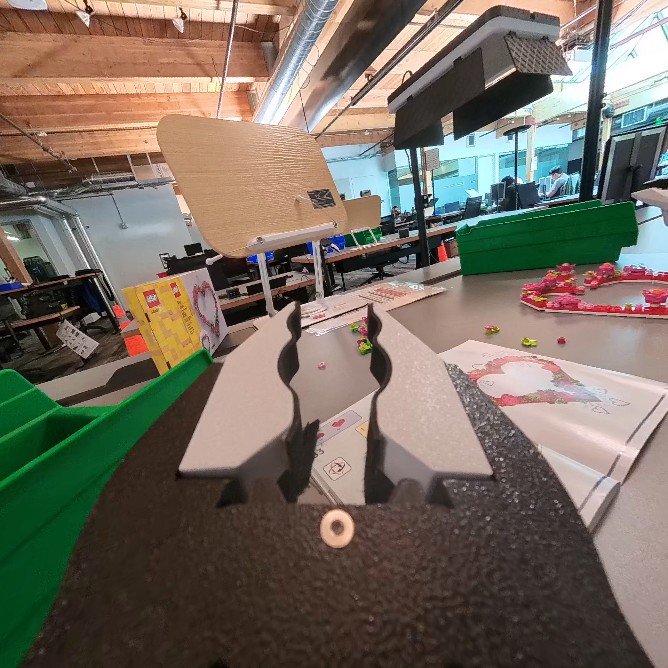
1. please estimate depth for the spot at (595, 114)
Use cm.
About 118.3 centimeters from the camera.
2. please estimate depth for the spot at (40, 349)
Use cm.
About 438.1 centimeters from the camera.
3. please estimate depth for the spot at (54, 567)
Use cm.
About 11.0 centimeters from the camera.
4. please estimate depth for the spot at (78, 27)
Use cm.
About 295.6 centimeters from the camera.
